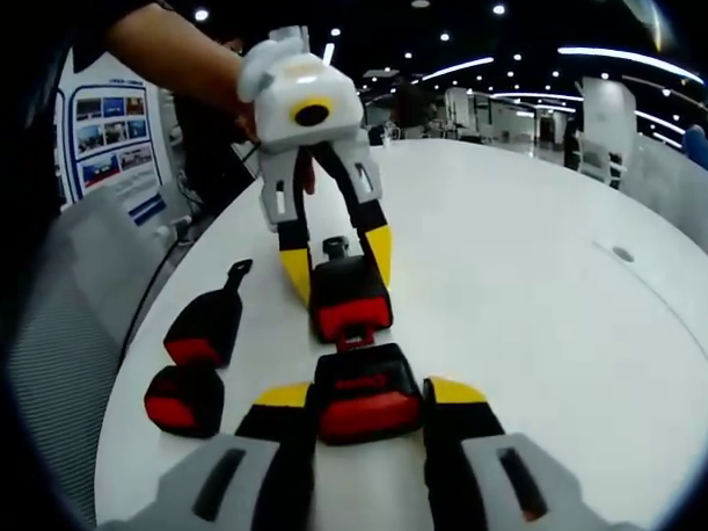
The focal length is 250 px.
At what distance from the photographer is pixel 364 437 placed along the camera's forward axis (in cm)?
9.2

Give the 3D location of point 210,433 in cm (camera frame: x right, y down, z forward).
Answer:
(-8.3, 9.3, 9.6)

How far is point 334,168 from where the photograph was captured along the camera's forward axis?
0.618 feet

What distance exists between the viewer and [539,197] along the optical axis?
35.3 centimetres

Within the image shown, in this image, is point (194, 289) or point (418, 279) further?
point (194, 289)

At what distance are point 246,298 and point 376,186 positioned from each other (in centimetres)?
15.4

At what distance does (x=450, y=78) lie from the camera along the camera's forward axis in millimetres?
4196

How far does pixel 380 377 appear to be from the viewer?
0.343ft

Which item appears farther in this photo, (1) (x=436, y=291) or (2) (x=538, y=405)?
(1) (x=436, y=291)

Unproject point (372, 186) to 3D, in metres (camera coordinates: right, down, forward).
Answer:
(0.014, -0.062, 0.184)

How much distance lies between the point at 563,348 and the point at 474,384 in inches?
3.02

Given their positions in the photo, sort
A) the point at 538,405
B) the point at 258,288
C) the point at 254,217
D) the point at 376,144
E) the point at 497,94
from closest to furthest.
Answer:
the point at 538,405 → the point at 258,288 → the point at 254,217 → the point at 376,144 → the point at 497,94

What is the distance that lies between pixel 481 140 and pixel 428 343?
5425 mm

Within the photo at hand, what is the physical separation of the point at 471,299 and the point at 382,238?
8.5 cm

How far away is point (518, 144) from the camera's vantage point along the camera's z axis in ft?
13.15

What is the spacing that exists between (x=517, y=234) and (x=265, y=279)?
29.4 centimetres

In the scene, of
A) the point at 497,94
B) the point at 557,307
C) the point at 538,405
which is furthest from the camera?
the point at 497,94

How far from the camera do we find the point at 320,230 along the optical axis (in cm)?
32.4

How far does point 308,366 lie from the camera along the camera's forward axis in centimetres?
14.5

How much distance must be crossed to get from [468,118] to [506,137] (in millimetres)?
961

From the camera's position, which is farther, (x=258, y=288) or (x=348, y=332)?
(x=258, y=288)

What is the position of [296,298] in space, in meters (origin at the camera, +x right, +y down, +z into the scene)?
(-0.050, 0.028, 0.206)

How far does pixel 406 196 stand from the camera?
1.308 ft
